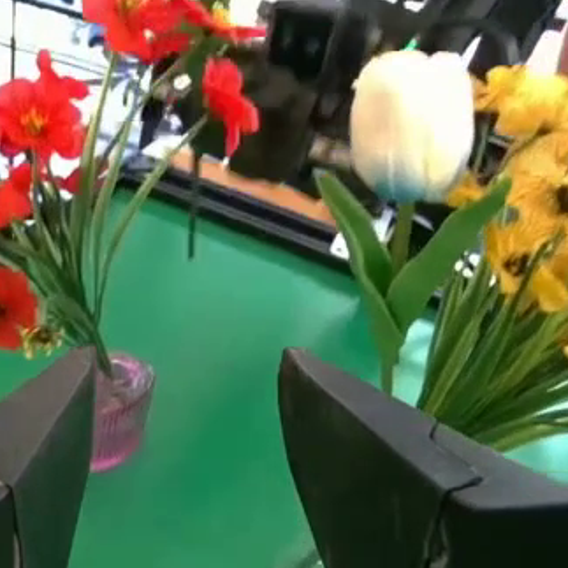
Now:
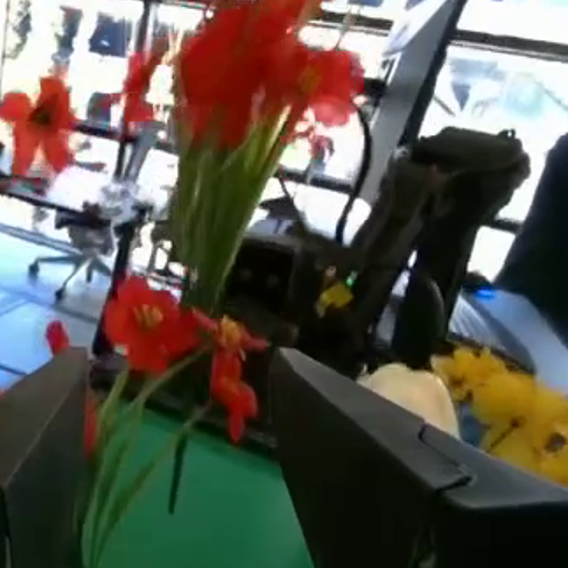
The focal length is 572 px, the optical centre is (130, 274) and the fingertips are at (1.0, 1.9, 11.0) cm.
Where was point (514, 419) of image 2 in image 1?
[541, 125]
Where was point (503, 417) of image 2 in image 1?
[529, 129]
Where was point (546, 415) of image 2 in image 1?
out of view
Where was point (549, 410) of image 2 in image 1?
out of view
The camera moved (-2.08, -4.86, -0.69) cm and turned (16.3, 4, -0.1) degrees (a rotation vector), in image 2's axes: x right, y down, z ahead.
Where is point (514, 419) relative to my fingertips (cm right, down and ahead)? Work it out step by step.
Same point in image 1: (541, 125)
Lens distortion: small
Without the rotation = (541, 125) rotated by (-16.3, -4, 0.1) degrees = (472, 294)
Disparity in y = 294 - 419 = -125 px
Pixels from centre = 294 - 274 = 20 px
Depth = (focal length * move down - pixels from centre * move ahead) / disparity = (572 * (-4.86) - 20 * (-0.69)) / (-125) = (-2779.92 - (-13.8)) / (-125) = -2766.12 / (-125) = 22.1 cm
Right of the camera ~ 15.0 cm
Down from the camera ~ 5.7 cm
From the fingertips = (right, down, depth) - fingertips = (15.0, 5.7, 22.1) - (1.0, 1.9, 11.0) = (14.0, 3.8, 11.1) cm
Would closing now pinch that exact spot? no
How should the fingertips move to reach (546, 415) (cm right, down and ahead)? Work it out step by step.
Same point in image 1: out of view, so can't triangulate
Depth by eye ~ 21.5 cm
Right of the camera ~ 15.8 cm
Down from the camera ~ 5.4 cm
From the fingertips = (right, down, depth) - fingertips = (15.8, 5.4, 21.5) - (1.0, 1.9, 11.0) = (14.8, 3.5, 10.5) cm
Would closing now pinch that exact spot? no
